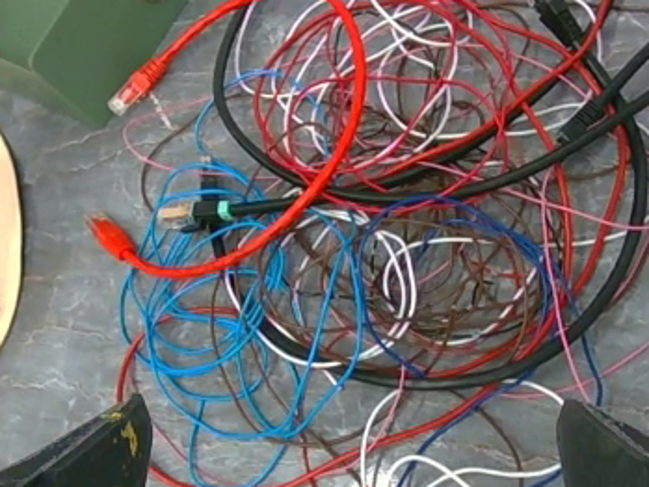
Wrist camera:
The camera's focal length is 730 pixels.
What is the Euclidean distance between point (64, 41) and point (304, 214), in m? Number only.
0.181
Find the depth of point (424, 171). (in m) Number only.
0.364
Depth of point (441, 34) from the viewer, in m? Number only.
0.416
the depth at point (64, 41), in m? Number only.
0.440
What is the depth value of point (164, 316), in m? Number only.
0.398
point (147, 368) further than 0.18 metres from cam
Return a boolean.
true
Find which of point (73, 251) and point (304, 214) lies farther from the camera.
point (73, 251)
